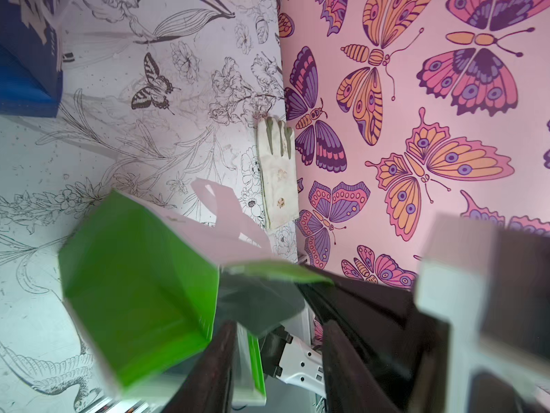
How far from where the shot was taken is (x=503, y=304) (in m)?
0.069

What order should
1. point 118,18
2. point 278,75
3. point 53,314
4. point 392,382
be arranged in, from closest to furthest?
point 392,382, point 53,314, point 118,18, point 278,75

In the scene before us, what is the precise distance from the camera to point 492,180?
1.362ft

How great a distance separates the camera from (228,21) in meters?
0.479

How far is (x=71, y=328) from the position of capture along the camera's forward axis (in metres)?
0.307

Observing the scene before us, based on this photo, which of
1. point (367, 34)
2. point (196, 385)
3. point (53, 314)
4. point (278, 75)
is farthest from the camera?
point (278, 75)

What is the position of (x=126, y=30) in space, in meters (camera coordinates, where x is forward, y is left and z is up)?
(0.342, 0.218, 0.243)

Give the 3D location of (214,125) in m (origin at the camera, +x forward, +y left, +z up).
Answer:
(0.461, 0.120, 0.151)

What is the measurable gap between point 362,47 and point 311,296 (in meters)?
0.558

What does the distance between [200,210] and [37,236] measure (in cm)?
21.5

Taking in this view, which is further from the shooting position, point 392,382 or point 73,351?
point 73,351

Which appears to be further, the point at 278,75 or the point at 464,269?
the point at 278,75

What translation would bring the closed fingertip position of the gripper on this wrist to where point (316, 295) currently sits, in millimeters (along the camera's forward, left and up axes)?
(68, -27, -10)

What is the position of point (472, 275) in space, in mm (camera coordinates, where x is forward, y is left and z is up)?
(76, -66, -22)

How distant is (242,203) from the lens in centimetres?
52.6

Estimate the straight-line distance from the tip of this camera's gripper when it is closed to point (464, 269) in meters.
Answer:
0.071

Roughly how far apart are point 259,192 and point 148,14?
0.357 metres

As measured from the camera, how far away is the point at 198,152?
43.7cm

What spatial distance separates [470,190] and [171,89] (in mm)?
579

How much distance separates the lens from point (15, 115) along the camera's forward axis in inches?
9.99

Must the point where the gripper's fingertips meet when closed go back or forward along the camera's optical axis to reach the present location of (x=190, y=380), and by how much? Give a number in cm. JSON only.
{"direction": "back", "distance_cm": 3.2}

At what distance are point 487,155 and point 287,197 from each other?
42.4 centimetres

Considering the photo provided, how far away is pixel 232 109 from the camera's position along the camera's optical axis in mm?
496

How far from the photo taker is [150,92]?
14.60 inches

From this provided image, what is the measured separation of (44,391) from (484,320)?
443 millimetres

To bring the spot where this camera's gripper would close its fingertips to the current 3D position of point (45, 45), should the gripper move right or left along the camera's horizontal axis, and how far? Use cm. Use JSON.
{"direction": "left", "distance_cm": 18.1}

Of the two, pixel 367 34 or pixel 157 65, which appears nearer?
pixel 157 65
